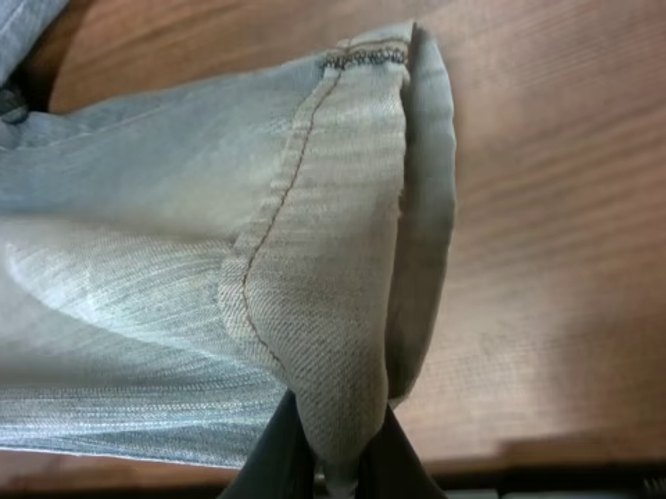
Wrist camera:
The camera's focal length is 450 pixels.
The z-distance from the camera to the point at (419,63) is 0.236 m.
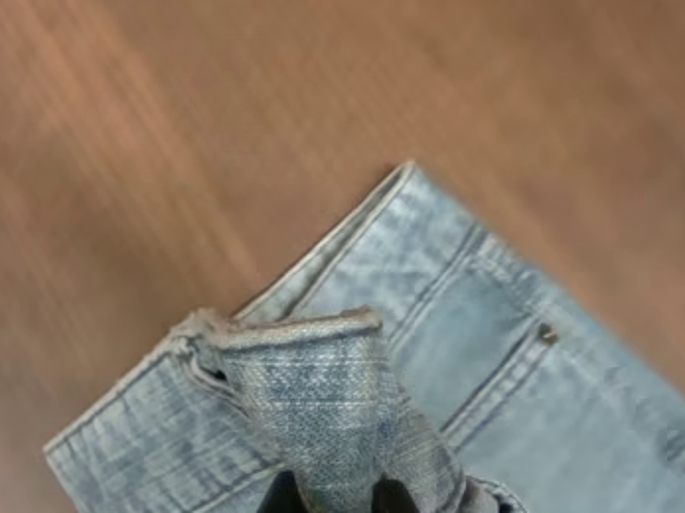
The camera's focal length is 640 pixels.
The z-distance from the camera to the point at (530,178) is 0.294 m.
